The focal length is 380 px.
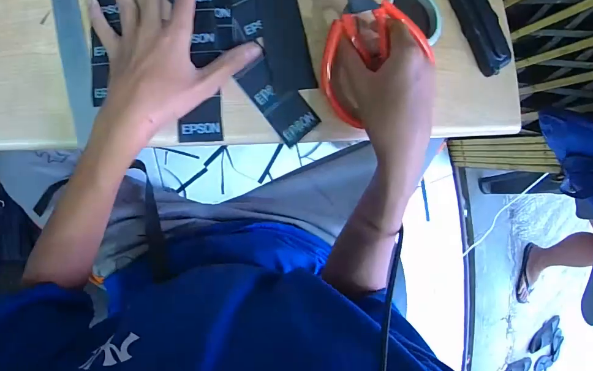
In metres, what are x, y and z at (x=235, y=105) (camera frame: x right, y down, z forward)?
(-0.052, -0.069, 0.318)

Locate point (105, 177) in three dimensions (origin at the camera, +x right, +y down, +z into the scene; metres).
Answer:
(-0.143, -0.004, 0.259)

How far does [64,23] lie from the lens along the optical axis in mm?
275

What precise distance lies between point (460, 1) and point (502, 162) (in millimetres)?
774

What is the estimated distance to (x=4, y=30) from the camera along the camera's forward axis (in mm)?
257

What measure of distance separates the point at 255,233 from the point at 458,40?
14.75 inches

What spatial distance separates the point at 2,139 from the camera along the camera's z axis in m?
0.268

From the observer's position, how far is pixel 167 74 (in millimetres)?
263

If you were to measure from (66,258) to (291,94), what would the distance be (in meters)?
0.247

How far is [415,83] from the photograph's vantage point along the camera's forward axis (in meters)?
0.277

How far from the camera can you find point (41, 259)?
27.9 cm

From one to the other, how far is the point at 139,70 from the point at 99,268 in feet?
1.292

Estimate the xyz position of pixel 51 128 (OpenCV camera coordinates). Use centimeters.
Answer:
(-21.5, -4.8, 28.1)

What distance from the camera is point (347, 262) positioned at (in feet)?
1.179

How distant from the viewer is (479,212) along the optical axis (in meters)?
1.264

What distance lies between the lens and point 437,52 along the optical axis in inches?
13.94
